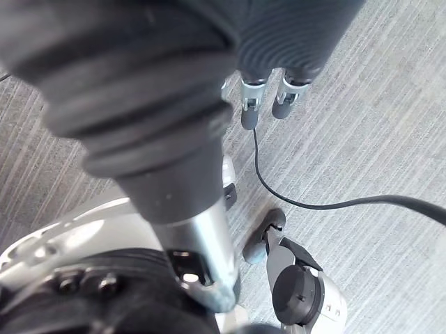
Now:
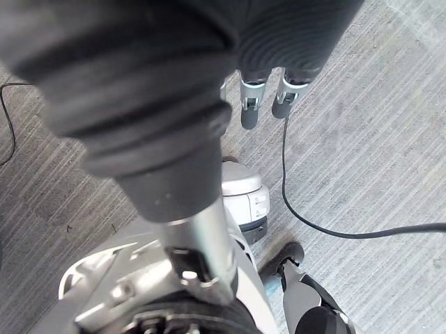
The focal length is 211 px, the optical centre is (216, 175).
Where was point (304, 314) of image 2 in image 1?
[281, 273]
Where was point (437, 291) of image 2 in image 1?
[418, 234]
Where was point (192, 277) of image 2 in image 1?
moved
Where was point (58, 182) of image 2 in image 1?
[32, 189]
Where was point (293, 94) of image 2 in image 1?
on the gripper
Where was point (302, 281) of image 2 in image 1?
[281, 244]
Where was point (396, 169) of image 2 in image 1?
[367, 122]
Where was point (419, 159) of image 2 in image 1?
[390, 109]
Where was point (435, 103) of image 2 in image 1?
[402, 47]
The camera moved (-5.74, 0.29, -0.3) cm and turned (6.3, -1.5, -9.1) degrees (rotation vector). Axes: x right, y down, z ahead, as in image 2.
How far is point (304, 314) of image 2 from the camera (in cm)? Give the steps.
In image 1: (281, 273)
Lens distortion: small
Corrected for the turn = (281, 273) rotated by (-6.3, 1.5, 9.1) degrees = (272, 314)
Disparity in x = 272 - 304 = -32 px
Pixels from centre = 272 - 216 = 56 px
Depth = (focal length × move right - pixels from centre × move ahead) / disparity = (211 × (-5.74) - 56 × (-0.3)) / (-32) = (-1211.14 - (-16.8)) / (-32) = -1194.34 / (-32) = 37.3 cm
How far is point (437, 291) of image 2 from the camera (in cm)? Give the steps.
In image 1: (418, 234)
Lens distortion: too large to triangulate
Depth ≈ 64.0 cm
